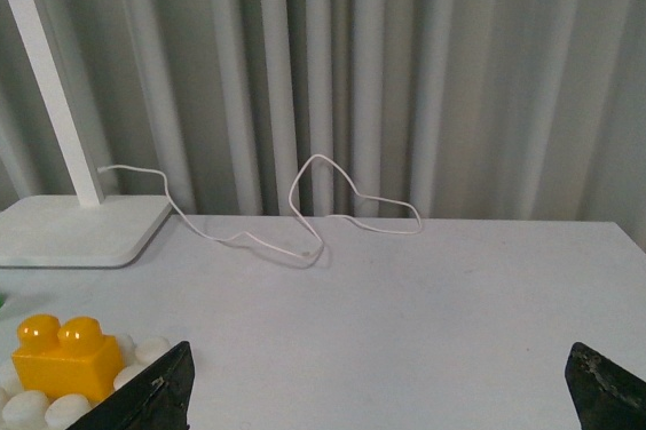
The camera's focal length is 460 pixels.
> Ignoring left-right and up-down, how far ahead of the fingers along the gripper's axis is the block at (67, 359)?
It's 14.7 cm.
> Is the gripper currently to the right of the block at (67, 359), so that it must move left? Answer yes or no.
Yes.
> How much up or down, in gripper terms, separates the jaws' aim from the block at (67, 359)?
Roughly 14.3 cm down.
